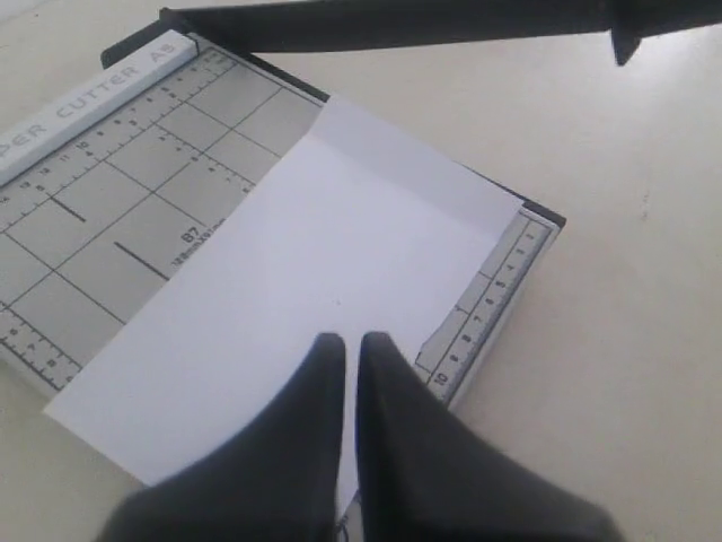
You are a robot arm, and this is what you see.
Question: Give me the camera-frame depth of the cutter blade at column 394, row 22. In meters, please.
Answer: Looks like 0.222 m.

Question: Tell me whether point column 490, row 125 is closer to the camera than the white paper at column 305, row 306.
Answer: Nope.

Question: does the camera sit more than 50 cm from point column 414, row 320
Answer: Nope.

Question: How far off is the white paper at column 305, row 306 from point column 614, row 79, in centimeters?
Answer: I'd say 28.1 cm.

